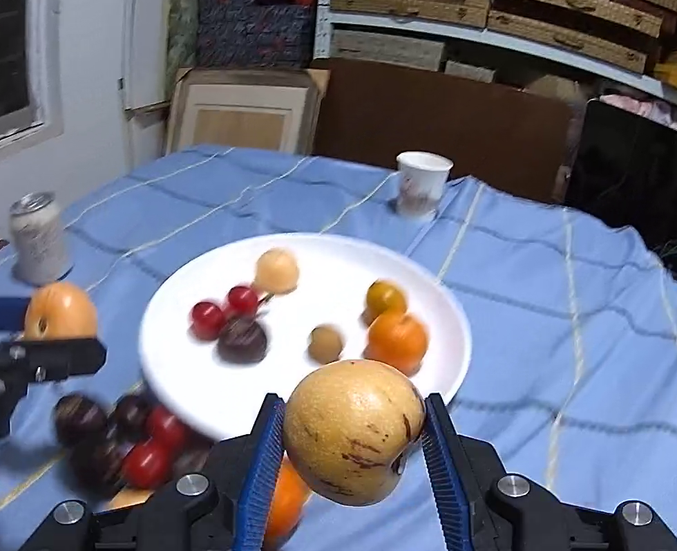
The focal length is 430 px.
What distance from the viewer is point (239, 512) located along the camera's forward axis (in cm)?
7.1

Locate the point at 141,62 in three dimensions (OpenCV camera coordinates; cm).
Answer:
(-77.5, -83.9, 139.0)

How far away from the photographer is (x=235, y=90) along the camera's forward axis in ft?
4.782

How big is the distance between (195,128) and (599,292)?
153.1 cm

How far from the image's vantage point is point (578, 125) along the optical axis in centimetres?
113.1

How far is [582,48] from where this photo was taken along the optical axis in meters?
1.029

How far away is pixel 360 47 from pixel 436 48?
26.6cm

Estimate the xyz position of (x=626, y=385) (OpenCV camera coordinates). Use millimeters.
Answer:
(265, 99, 318)

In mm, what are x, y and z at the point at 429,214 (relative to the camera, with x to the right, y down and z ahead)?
(125, -84, 574)

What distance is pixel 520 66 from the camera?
121.4 cm

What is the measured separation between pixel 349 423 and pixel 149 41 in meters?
1.765

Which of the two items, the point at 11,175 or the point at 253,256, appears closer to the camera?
the point at 253,256

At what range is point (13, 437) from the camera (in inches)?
8.98

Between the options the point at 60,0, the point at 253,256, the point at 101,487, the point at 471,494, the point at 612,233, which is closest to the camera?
the point at 471,494

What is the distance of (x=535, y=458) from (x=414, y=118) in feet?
4.118

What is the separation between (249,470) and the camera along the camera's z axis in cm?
8.4

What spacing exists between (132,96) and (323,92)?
2.490 feet

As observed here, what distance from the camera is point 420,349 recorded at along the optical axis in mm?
305

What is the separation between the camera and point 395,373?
114 millimetres

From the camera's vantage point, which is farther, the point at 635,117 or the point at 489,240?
the point at 635,117

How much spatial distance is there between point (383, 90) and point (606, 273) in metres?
1.060

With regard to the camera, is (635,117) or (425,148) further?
(425,148)

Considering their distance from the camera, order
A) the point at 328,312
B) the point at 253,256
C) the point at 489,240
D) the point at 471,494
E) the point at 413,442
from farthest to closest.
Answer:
the point at 489,240
the point at 253,256
the point at 328,312
the point at 413,442
the point at 471,494
